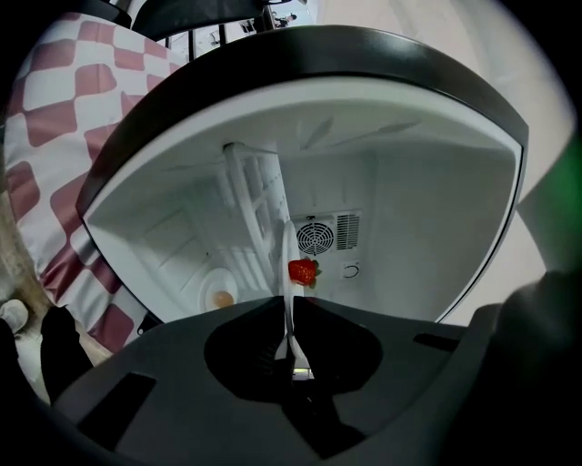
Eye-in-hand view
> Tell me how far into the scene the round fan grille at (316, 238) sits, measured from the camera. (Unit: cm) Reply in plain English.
Along the camera's viewing axis, the round fan grille at (316, 238) is 27.6 cm out.
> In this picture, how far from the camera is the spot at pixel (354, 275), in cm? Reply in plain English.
The spot at pixel (354, 275) has a depth from the camera of 33.8 cm.
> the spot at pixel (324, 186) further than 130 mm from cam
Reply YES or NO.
YES
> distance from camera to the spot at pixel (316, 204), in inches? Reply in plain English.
The camera is separated from the spot at pixel (316, 204) by 9.8 in.
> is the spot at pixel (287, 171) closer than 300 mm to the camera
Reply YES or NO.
YES
